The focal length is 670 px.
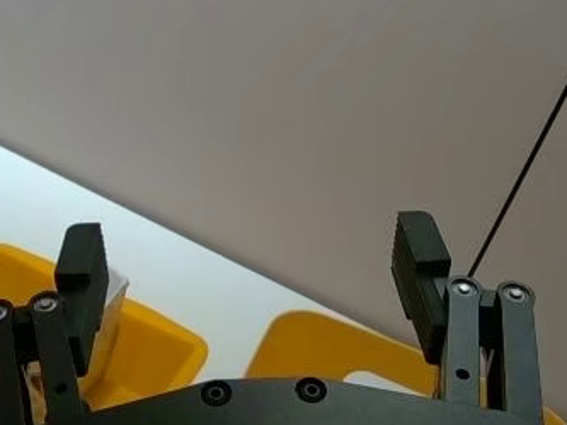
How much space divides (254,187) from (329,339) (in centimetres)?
21.2

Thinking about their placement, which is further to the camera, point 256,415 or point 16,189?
point 16,189

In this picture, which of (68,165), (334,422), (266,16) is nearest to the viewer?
(334,422)

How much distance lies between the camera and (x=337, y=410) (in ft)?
0.396

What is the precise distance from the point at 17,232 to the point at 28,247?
0.025m

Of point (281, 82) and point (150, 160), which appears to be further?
point (150, 160)

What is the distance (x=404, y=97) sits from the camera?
0.528m

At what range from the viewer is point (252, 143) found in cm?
60.2

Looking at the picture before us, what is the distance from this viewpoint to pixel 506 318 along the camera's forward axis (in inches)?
6.00

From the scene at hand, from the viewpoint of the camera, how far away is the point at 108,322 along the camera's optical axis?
0.431 m

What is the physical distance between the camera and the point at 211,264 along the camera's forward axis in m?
0.656

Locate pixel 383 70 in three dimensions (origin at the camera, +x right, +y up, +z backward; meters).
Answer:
(0.077, 0.111, -0.524)

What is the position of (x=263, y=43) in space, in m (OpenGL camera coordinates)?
(-0.017, 0.142, -0.553)

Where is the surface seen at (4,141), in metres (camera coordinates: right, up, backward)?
(-0.311, 0.079, -0.717)

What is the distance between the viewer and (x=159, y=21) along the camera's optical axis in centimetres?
58.0

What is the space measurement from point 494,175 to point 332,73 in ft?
0.488

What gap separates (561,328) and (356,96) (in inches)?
9.97

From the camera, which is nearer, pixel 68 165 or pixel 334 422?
pixel 334 422

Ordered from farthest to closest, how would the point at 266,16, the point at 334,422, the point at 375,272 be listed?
the point at 375,272, the point at 266,16, the point at 334,422

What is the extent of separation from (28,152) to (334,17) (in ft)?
1.258

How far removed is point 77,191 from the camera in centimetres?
68.6

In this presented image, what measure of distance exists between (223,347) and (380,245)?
163 millimetres

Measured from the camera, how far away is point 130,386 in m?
0.486
